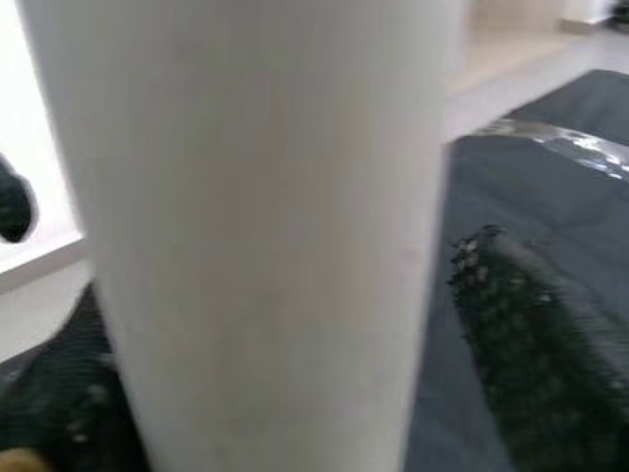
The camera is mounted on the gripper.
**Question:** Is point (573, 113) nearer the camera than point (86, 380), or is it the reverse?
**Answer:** point (86, 380)

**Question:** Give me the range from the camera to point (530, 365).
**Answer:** 2.8 inches

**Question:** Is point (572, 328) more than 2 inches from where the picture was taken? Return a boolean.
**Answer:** true

